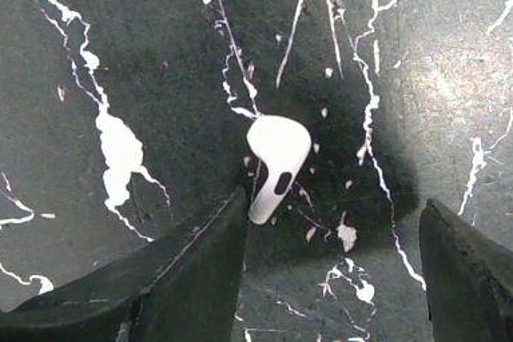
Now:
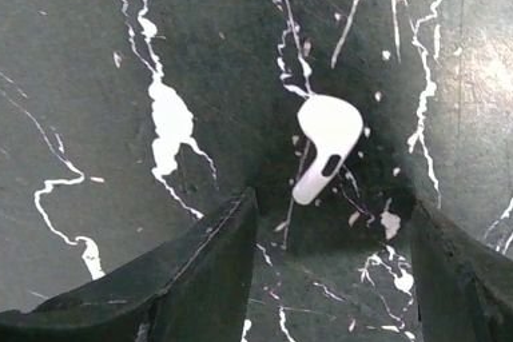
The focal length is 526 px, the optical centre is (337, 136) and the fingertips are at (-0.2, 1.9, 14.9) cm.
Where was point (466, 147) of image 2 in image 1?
[414, 156]
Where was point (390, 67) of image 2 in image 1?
[333, 83]
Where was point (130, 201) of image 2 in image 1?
[83, 234]
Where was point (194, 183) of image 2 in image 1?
[148, 212]
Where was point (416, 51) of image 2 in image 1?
[357, 66]
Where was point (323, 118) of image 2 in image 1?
[272, 138]
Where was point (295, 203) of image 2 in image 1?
[252, 223]
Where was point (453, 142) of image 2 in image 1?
[400, 151]
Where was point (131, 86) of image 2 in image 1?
[77, 119]
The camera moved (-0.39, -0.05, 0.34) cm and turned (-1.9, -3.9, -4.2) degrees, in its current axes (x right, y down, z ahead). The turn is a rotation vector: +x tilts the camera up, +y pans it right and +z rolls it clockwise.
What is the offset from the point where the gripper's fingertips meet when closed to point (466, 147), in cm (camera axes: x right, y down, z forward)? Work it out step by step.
Match in image 1: (414, 156)
Lens distortion: small
With the camera's turn undone = (414, 156) rotated by (1.9, 3.9, 4.2) degrees = (450, 146)
Shift in x = 450 − 466 = -16 px
Pixels from centre = 450 − 337 = 113 px
Depth = (focal length × move right − pixels from centre × move ahead) / shift = (526 × (-0.39) − 113 × 0.34) / (-16) = (-205.14 − 38.42) / (-16) = -243.56 / (-16) = 15.2 cm
Right of the camera = (x − centre x) × depth / focal length = (466 − 337) × 15.2 / 526 = 3.7 cm
Down from the camera = (y − centre y) × depth / focal length = (147 − 136) × 15.2 / 526 = 0.3 cm
From the fingertips = (right, down, depth) − fingertips = (3.7, 0.3, 15.2) − (-0.2, 1.9, 14.9) = (3.9, -1.6, 0.3) cm
Would the fingertips close on that exact spot? maybe
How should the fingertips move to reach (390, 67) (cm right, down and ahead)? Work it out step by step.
Match in image 1: (333, 83)
Lens distortion: small
With the camera's turn undone = (333, 83) rotated by (1.9, 3.9, 4.2) degrees = (373, 66)
Shift in x = 373 − 390 = -17 px
Pixels from centre = 373 − 337 = 36 px
Depth = (focal length × move right − pixels from centre × move ahead) / shift = (526 × (-0.39) − 36 × 0.34) / (-17) = (-205.14 − 12.24) / (-17) = -217.38 / (-17) = 12.8 cm
Right of the camera = (x − centre x) × depth / focal length = (390 − 337) × 12.8 / 526 = 1.3 cm
Down from the camera = (y − centre y) × depth / focal length = (67 − 136) × 12.8 / 526 = -1.7 cm
From the fingertips = (right, down, depth) − fingertips = (1.3, -1.7, 12.8) − (-0.2, 1.9, 14.9) = (1.5, -3.6, -2.1) cm
Would the fingertips close on that exact spot? no
